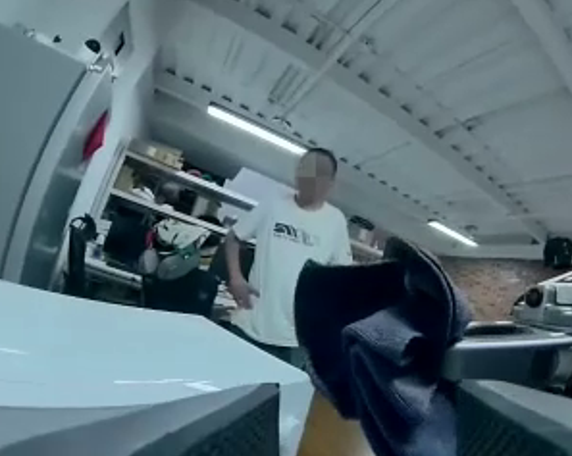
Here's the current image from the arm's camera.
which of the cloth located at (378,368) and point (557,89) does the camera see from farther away point (557,89)
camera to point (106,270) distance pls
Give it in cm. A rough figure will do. 254 cm
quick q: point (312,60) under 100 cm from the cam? no
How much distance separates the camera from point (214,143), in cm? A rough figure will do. 389 cm
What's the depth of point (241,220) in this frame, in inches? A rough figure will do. 62 in
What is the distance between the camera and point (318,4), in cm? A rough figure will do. 181 cm
